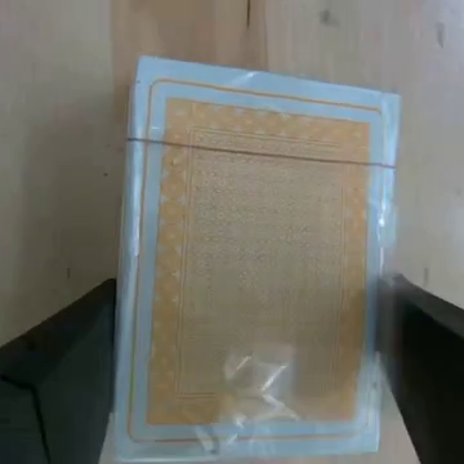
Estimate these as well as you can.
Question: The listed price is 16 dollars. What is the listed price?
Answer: The listed price is 16 dollars.

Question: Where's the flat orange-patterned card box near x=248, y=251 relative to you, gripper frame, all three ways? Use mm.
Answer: 4 millimetres left, 23 millimetres up and 21 millimetres back.

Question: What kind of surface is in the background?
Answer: It is a light, wood-look surface.

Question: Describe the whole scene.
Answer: A rectangular pack with an orange patterned face and a pale border sits against a light wooden surface. It is covered in shiny clear plastic, with a thin line running across it near the top. Dark gripper fingers are visible at the left and right edges.

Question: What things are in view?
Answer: A plastic-wrapped card pack and dark gripper fingers.

